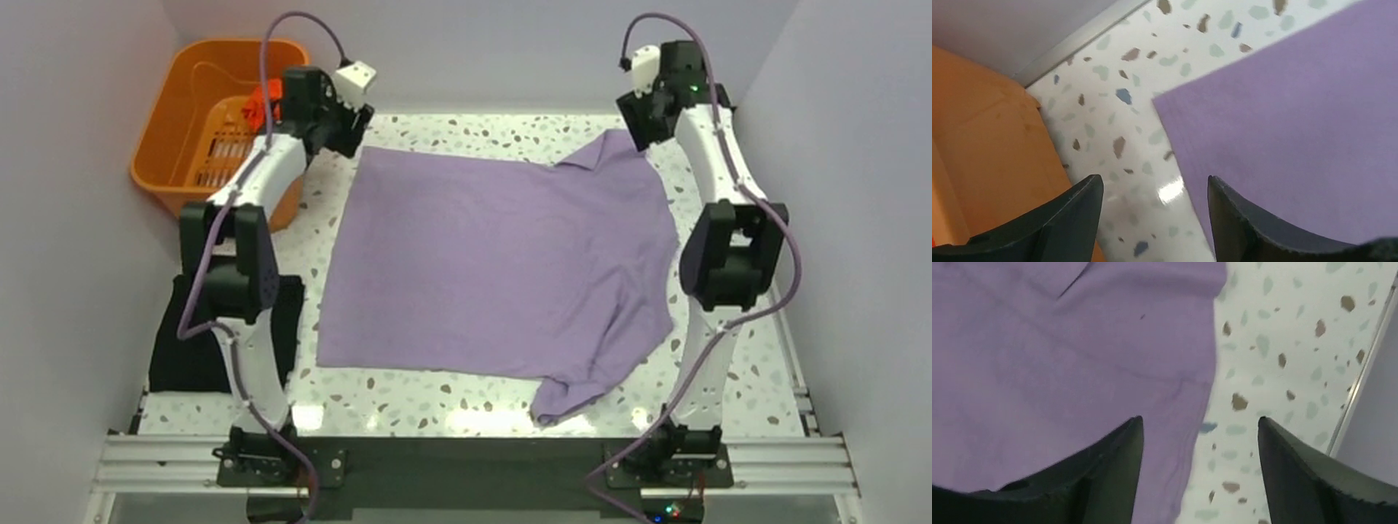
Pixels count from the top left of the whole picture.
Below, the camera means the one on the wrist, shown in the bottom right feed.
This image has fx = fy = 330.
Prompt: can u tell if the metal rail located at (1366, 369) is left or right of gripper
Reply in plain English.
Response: To reach the metal rail located at (1366, 369), the hand has to go right.

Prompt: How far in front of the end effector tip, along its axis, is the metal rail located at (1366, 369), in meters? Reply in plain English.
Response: Counting only the direction the gripper points, the metal rail located at (1366, 369) is ahead of the jaw tips by 0.170 meters.

